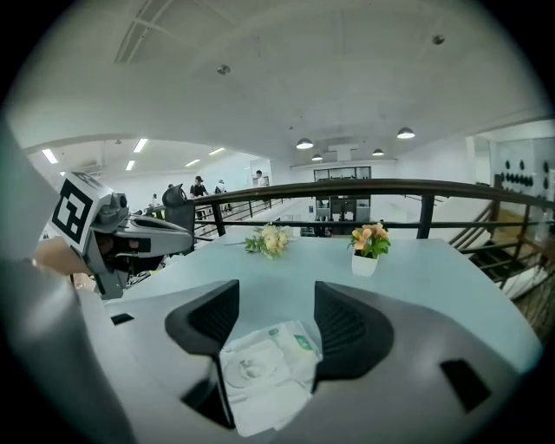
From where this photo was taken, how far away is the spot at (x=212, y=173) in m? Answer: Depth: 5.28 m.
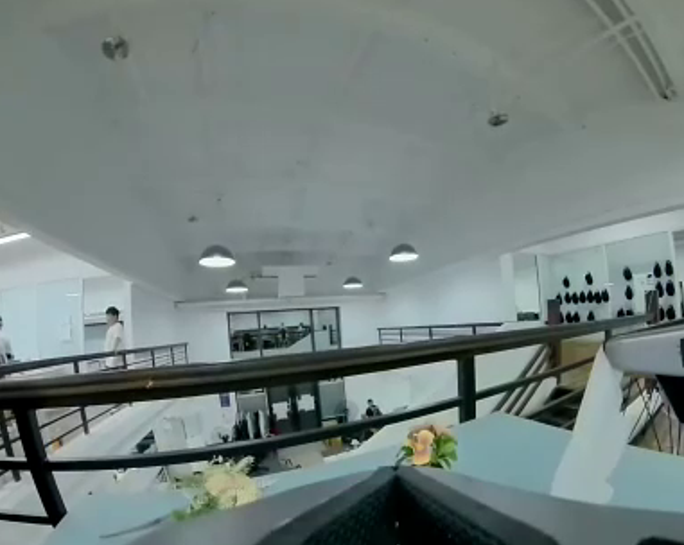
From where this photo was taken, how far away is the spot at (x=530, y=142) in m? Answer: Depth: 3.03 m.
